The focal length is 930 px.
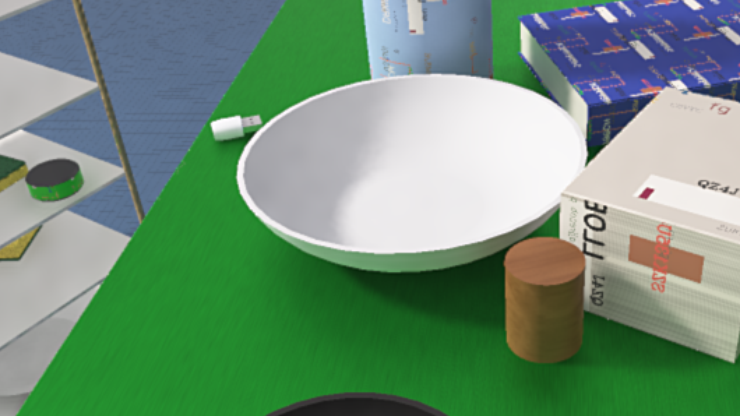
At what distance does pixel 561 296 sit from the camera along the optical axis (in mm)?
373

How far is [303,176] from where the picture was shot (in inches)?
20.29

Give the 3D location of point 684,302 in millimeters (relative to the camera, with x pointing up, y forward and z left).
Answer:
(-39, 379, -132)

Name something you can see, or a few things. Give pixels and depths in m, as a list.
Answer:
- bowl (412, 171): 0.529 m
- USB stick (235, 127): 0.585 m
- box (697, 217): 0.366 m

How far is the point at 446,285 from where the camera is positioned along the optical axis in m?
0.444

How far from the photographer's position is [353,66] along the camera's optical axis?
664 millimetres

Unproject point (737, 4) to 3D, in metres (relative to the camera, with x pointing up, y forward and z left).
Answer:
(0.138, 0.623, -0.251)

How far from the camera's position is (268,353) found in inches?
16.41

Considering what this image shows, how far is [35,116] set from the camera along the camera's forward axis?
1424mm

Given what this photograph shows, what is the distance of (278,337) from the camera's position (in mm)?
426

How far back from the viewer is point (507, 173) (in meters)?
0.508
